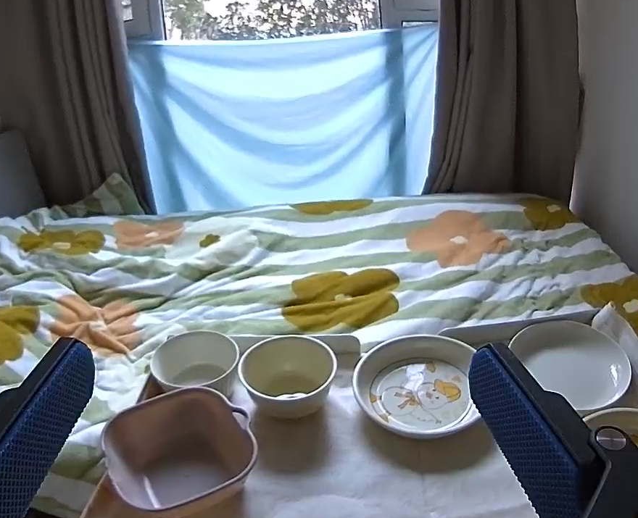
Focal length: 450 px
What's the distance to pixel x=185, y=301 from the camera position? A rough figure will do. Spell it out.

One hundred eleven centimetres.

Ranking pixel x=183, y=253 and pixel x=570, y=121 by distance from the camera, which comes out farther?

Pixel x=570, y=121.

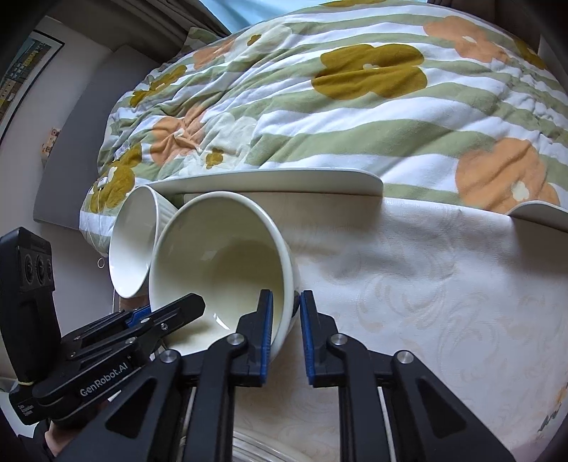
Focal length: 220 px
What's the distance to pixel x=324, y=127 from the camera position? A rough figure will do. Spell it out.

Thirty-seven centimetres.

Ranking pixel x=171, y=223 and pixel x=333, y=124 by distance from the camera, which comes out farther?

Pixel x=333, y=124.

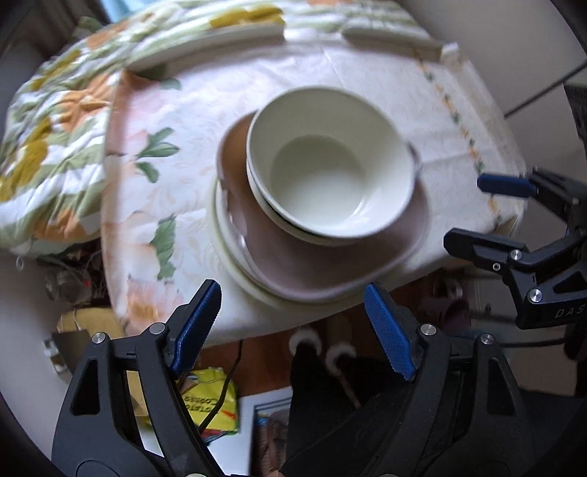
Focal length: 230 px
What's the distance to pixel x=272, y=36 from the camera position? A rough figure will do. Spell it out.

Twenty-nine centimetres.

Ranking pixel x=183, y=329 and pixel x=439, y=275 by distance from the camera, which comes out farther?

Pixel x=439, y=275.

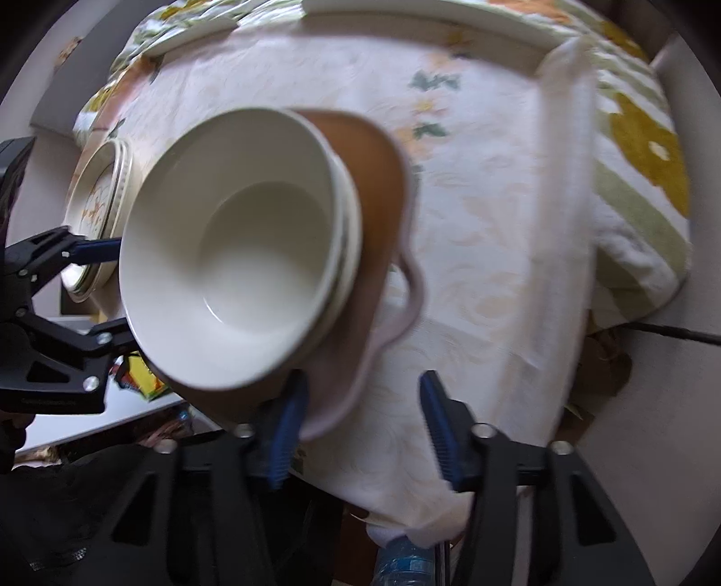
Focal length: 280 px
What's the distance to pixel x=176, y=158 from the camera position? A rough figure will do. Spell it out.

Nine centimetres.

Ranking pixel x=258, y=190 and pixel x=387, y=460 by distance from the camera, which comes out farther?

Pixel x=387, y=460.

